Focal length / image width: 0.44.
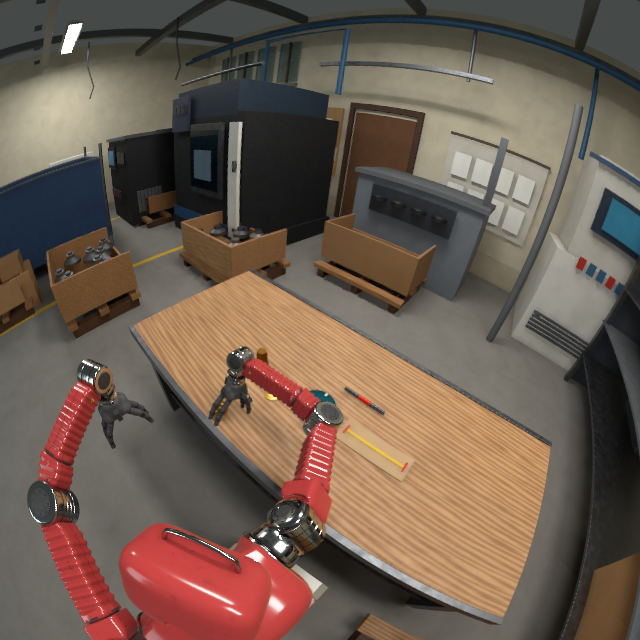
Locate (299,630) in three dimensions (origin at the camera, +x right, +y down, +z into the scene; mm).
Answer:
(-114, 1720, 878)

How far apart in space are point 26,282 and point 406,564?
15.398 feet

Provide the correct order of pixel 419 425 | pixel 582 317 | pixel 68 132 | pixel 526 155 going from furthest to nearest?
1. pixel 68 132
2. pixel 526 155
3. pixel 582 317
4. pixel 419 425

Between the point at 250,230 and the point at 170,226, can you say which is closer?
the point at 250,230

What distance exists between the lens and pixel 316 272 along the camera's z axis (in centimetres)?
389.6

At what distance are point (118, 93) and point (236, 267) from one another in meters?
7.456

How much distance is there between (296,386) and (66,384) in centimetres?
253.9

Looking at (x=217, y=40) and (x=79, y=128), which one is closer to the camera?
(x=79, y=128)

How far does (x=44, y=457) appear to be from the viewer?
33.8cm

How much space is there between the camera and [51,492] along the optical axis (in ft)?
0.972

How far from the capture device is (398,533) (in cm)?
78.3

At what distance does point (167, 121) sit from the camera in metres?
6.271

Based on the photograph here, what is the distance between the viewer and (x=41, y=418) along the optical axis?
1507 mm

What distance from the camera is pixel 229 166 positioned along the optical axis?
3111 mm

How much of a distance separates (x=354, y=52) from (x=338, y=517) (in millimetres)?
6810

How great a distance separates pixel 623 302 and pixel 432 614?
3.567 metres

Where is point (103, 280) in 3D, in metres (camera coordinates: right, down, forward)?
(-2.257, -0.412, 2.329)

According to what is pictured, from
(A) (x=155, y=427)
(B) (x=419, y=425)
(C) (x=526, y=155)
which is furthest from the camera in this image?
(C) (x=526, y=155)

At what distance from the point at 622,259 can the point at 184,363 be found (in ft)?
14.381

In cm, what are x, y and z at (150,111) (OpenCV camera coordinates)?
(-498.0, -612.6, 565.0)

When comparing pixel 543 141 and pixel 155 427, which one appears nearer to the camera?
pixel 155 427

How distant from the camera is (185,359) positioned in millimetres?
1309

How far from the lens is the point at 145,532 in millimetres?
238
